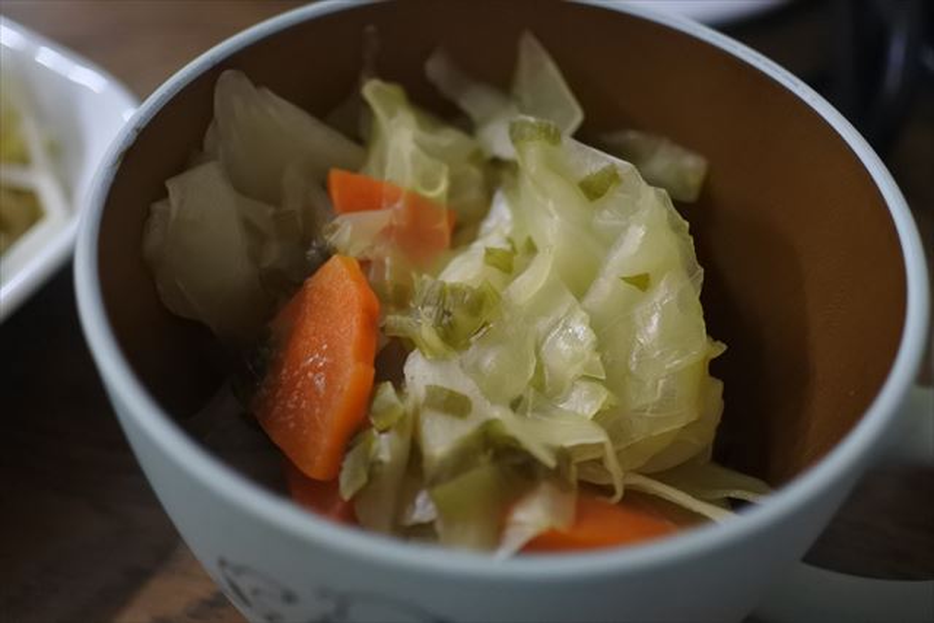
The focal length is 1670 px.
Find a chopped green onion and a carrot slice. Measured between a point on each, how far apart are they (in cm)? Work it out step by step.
Chopped green onion: pixel (444, 315), depth ≈ 20.4 cm
Carrot slice: pixel (321, 369), depth ≈ 20.1 cm
Offset across the image ≈ 1.6 cm
Depth offset = 20.4 − 20.1 = 0.3 cm
Distance = √(offset across the image² + depth offset²) = √(1.6² + 0.3²) = 1.6 cm
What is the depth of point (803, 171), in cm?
21.1
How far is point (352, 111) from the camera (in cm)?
23.7
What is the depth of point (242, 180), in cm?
22.6
